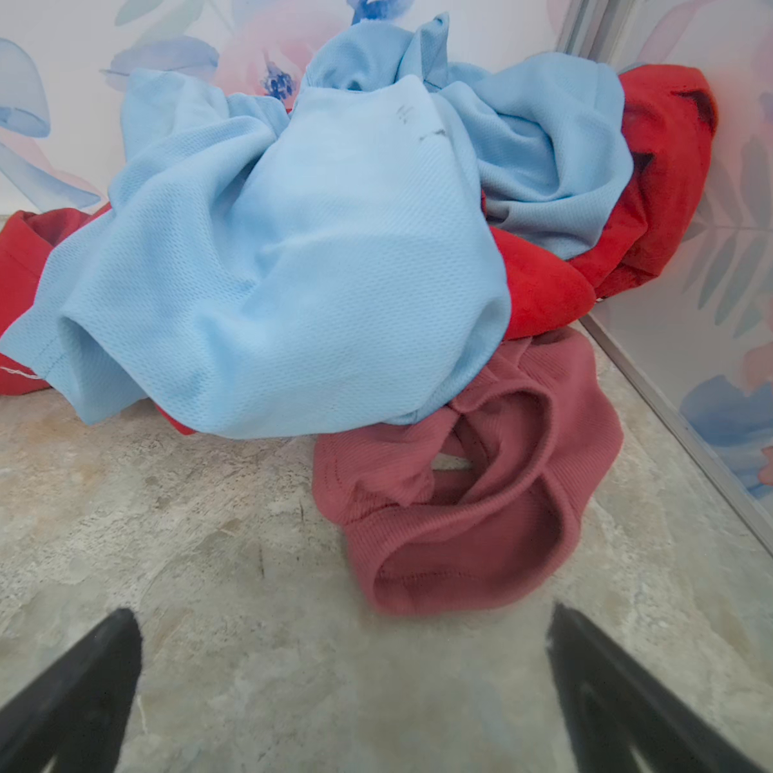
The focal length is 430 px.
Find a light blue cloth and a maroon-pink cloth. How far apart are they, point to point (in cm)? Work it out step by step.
Light blue cloth: pixel (540, 114), depth ≈ 25.8 cm
Maroon-pink cloth: pixel (458, 538), depth ≈ 18.4 cm
Gap across the image ≈ 22.3 cm
Depth gap = 25.8 - 18.4 = 7.4 cm
Distance = √(gap across the image² + depth gap²) = √(22.3² + 7.4²) = 23.5 cm
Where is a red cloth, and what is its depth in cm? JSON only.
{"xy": [668, 100], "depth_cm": 25.7}
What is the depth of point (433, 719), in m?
0.153
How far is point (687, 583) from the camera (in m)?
0.193
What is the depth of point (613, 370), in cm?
27.9
